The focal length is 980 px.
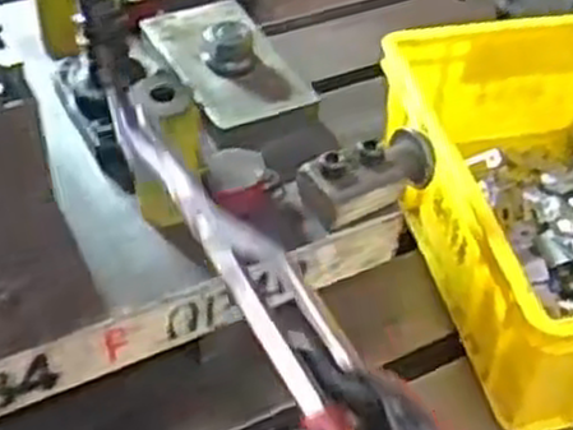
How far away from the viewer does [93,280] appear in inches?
24.18

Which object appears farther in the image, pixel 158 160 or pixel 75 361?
pixel 75 361

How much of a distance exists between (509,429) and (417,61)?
13.43 inches

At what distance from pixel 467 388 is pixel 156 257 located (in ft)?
0.836

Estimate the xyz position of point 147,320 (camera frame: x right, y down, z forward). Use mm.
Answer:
(-86, 66, 620)

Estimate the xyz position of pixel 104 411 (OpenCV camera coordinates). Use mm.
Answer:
(-124, 134, 685)

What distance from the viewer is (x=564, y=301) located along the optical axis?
2.304 feet

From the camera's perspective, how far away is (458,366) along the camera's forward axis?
732 mm

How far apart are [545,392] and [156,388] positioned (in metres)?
0.273

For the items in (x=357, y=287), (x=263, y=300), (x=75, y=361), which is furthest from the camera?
(x=357, y=287)

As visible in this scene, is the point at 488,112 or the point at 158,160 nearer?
the point at 158,160

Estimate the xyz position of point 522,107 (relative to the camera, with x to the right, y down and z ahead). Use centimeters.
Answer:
(22.4, -10.2, 90.9)

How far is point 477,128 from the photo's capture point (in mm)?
915

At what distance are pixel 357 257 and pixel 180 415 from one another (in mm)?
168

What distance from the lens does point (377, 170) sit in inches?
25.45

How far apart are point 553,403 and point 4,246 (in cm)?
38.7

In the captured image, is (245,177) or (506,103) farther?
(506,103)

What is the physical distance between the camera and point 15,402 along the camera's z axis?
60.7cm

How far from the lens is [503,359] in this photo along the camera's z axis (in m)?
0.686

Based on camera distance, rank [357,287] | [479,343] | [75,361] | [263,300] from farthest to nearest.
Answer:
[357,287]
[479,343]
[75,361]
[263,300]

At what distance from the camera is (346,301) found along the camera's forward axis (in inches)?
32.80

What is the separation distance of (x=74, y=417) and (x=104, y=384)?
0.028 meters

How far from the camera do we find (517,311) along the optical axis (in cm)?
63.6
